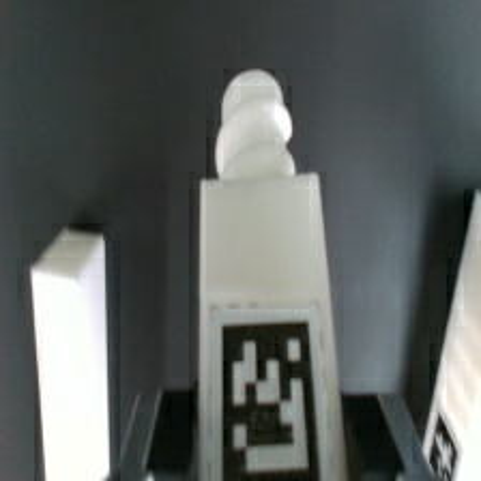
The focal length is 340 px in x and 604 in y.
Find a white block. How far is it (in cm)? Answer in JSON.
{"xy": [69, 278], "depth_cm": 15.0}
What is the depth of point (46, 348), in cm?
15.6
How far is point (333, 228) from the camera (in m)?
0.174
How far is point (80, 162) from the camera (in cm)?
17.0
